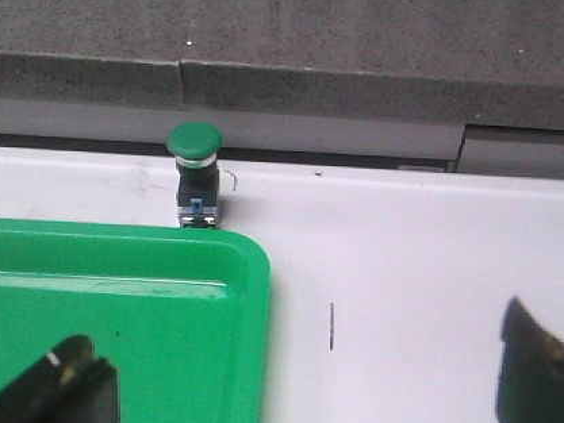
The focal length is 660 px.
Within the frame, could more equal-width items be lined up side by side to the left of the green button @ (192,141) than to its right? no
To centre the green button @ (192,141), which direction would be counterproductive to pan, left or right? right
